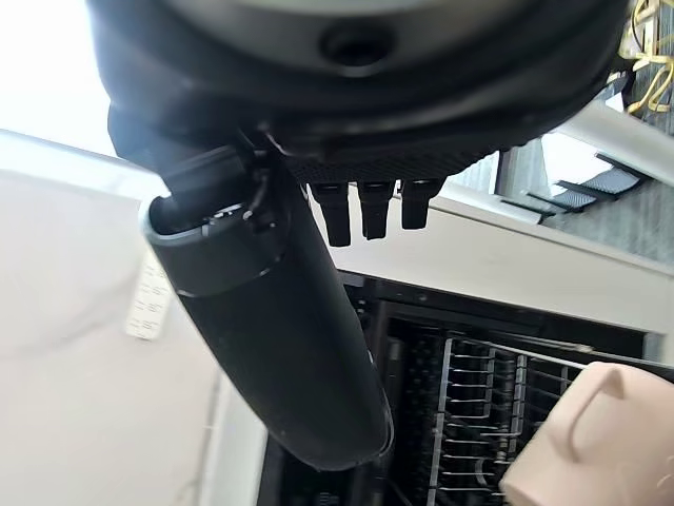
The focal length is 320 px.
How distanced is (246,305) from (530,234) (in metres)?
0.448

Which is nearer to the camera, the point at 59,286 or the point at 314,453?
the point at 314,453

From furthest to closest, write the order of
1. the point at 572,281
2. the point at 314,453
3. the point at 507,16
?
1. the point at 572,281
2. the point at 314,453
3. the point at 507,16

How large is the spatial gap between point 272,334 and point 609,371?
0.731 ft

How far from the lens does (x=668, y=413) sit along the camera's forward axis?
0.177 m

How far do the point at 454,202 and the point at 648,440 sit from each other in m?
0.275

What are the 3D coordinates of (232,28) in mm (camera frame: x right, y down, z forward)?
(-13, -30, 40)

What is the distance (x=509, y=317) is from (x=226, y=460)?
355 mm

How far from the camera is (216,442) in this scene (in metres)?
0.268

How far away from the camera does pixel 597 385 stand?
18.9 centimetres

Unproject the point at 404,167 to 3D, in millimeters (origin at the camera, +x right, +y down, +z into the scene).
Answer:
(16, -23, 76)

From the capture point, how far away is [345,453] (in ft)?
0.310

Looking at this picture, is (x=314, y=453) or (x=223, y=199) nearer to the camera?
(x=223, y=199)

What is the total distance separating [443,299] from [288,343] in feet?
1.123

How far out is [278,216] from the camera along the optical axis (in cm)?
6.3

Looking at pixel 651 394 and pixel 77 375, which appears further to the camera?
pixel 77 375

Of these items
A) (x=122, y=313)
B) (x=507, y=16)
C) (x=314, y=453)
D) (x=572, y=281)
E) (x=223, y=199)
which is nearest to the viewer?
(x=507, y=16)

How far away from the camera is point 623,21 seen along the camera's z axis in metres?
0.047

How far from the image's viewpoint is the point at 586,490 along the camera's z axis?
0.168 m

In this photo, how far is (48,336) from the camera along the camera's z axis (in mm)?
537

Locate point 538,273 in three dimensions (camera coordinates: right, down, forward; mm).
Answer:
(266, 11, 420)

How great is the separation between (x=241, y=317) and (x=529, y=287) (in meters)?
0.442

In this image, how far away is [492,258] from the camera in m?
0.400
